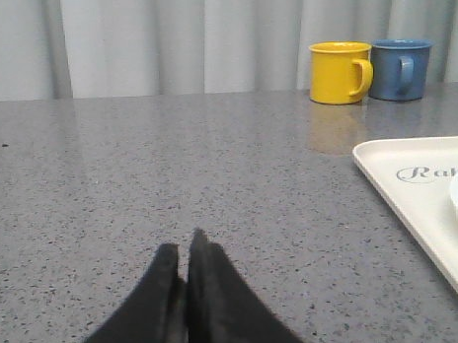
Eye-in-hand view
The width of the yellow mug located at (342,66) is 8 cm.
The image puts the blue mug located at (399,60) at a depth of 59 cm.
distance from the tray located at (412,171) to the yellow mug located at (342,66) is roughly 23 cm
